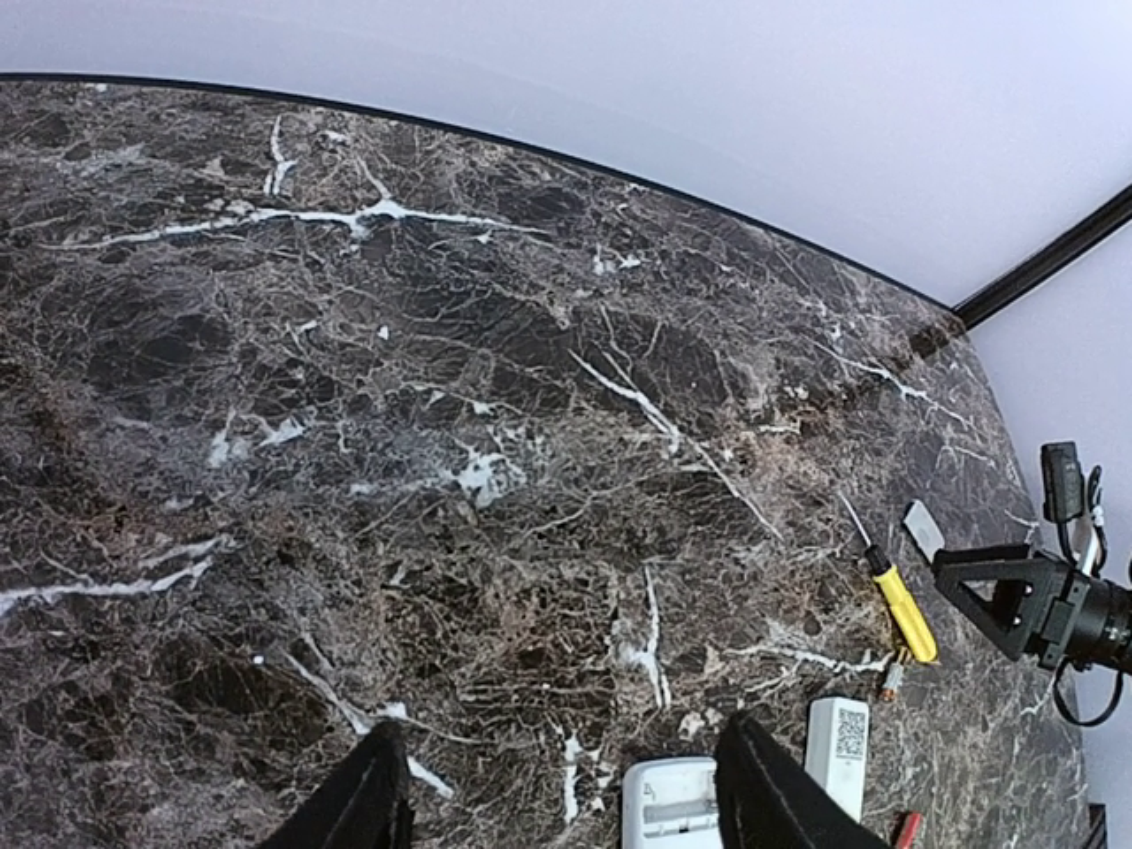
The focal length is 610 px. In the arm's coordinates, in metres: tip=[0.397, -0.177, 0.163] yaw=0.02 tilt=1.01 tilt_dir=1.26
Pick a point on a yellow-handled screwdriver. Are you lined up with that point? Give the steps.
Yellow-handled screwdriver: at (887, 575)
Spot straight below the gripper: (385, 736)
Error right in the image ≈ 0.327 m
Error up in the image ≈ 0.092 m
Image right, in the arm's axes = (cos(yaw), sin(yaw)) = (cos(0.02), sin(0.02)) = (1.000, 0.020)
Image up, in the arm's axes = (-sin(yaw), cos(yaw)) = (-0.020, 1.000)
Move = error right × image right + error up × image up = 0.327 × (1.000, 0.020) + 0.092 × (-0.020, 1.000) = (0.325, 0.099) m
Target = tip + move = (0.397, -0.177) + (0.325, 0.099) = (0.722, -0.078) m
Length of the move = √(0.325² + 0.099²) = 0.340 m
Lined up (within 0.02 m)? 0.340 ≥ 0.02, so no
